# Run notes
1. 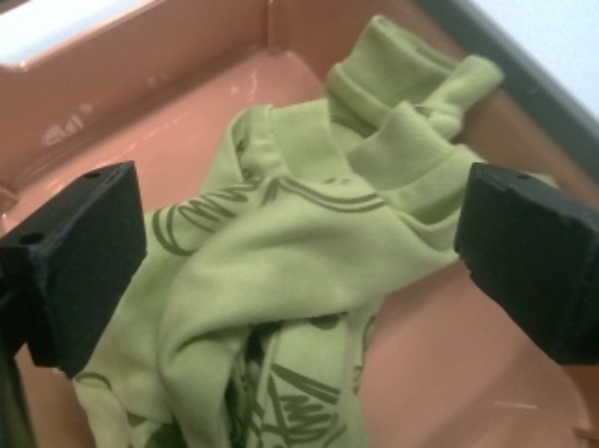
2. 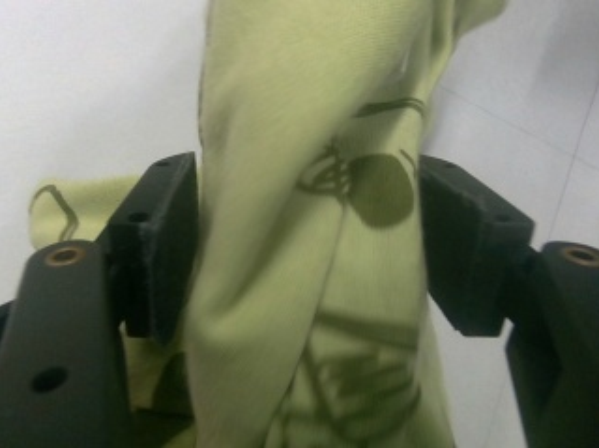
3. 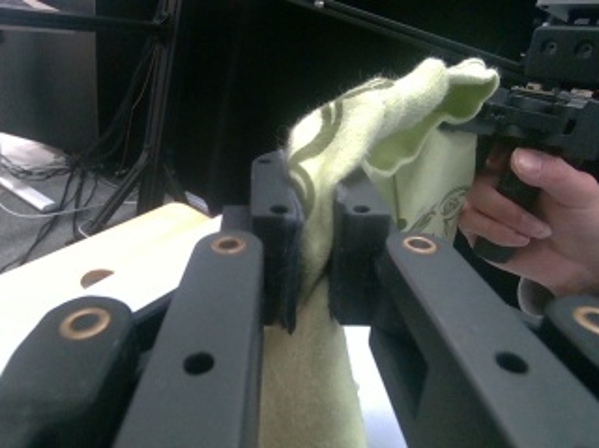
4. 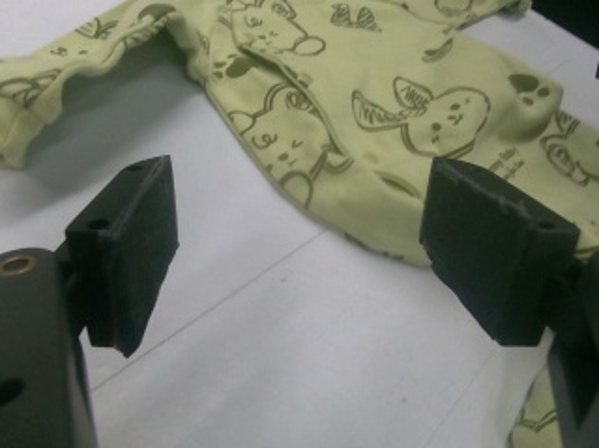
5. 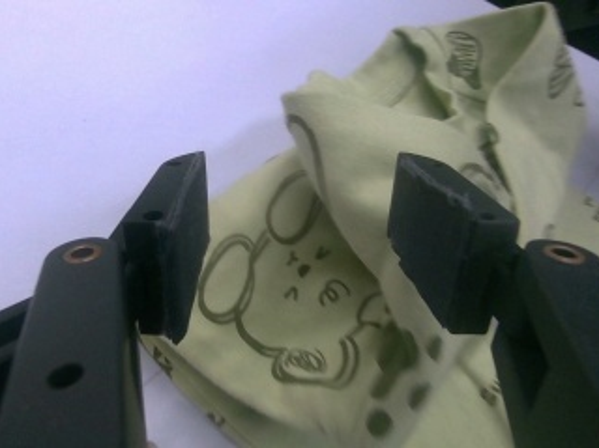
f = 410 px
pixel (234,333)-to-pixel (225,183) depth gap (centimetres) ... 6
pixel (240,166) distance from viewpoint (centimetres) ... 23
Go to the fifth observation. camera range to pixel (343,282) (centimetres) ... 17
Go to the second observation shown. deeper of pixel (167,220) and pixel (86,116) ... pixel (86,116)
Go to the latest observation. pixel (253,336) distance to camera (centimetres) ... 16
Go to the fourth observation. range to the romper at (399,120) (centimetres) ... 26
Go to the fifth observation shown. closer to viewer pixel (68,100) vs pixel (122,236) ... pixel (122,236)
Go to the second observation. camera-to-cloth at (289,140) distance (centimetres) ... 8
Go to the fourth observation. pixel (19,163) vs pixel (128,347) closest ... pixel (128,347)
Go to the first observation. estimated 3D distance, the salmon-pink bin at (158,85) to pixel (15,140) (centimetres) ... 7
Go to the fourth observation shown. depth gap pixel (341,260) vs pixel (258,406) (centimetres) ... 5
